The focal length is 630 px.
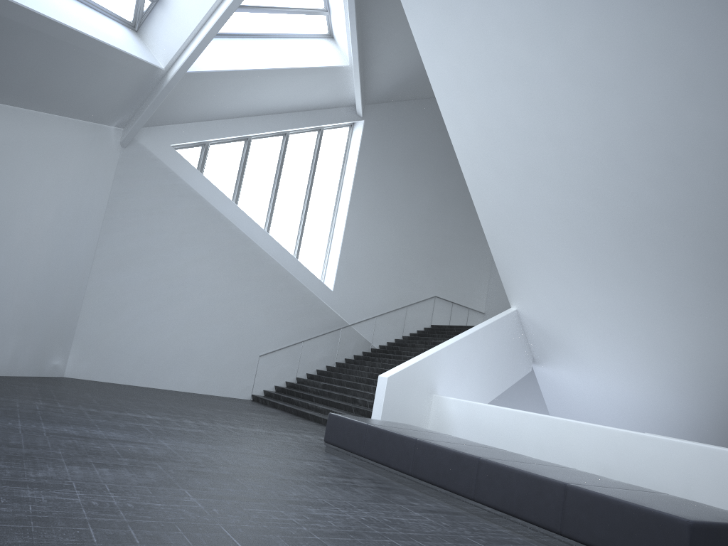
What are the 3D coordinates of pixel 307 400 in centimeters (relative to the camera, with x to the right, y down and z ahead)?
(-149, 336, 1658)

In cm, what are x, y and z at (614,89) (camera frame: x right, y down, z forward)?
(376, -275, 947)

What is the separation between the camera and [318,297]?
19730 mm

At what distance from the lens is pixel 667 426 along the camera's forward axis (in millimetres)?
14564

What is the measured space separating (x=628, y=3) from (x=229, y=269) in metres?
12.1

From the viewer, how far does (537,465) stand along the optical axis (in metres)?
6.79

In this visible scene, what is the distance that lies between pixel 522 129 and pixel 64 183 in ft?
30.4

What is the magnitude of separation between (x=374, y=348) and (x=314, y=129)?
24.6ft

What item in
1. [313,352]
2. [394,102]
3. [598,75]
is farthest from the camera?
[394,102]

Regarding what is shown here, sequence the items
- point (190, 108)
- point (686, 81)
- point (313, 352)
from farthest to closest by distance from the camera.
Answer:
point (313, 352) > point (190, 108) > point (686, 81)

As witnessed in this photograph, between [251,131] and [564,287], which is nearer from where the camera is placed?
[564,287]

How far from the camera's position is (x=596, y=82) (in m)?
9.66

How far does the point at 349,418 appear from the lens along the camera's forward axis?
29.4ft

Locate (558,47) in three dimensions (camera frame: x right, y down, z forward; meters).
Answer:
(3.04, -3.51, 9.84)

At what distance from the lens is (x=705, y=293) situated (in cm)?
1069

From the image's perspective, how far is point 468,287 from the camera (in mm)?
25441

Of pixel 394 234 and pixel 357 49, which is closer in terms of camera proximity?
pixel 357 49

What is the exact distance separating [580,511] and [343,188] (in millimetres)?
16661

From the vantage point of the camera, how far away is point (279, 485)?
6130 mm

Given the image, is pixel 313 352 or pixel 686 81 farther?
pixel 313 352

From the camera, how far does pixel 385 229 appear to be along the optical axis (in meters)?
21.9

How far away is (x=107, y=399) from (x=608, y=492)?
8880mm

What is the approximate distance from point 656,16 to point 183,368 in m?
13.2
